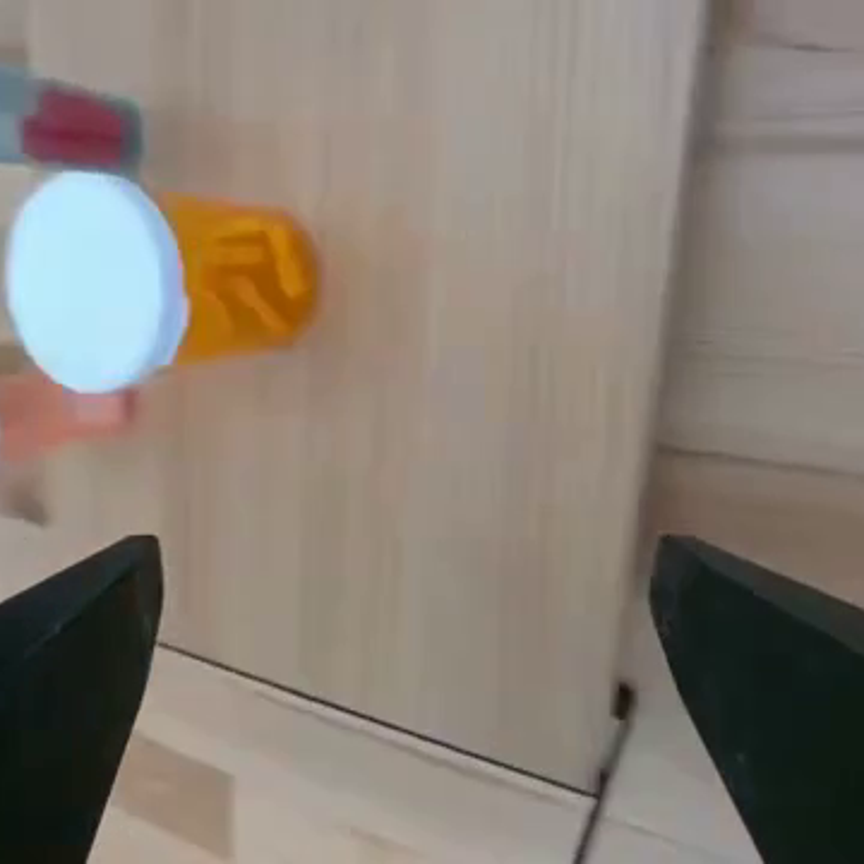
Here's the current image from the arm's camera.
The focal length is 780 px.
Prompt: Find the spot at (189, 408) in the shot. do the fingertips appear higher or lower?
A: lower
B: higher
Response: A

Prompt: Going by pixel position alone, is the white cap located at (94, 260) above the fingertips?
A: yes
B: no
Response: A

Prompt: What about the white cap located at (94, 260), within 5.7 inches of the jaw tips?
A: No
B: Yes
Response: B

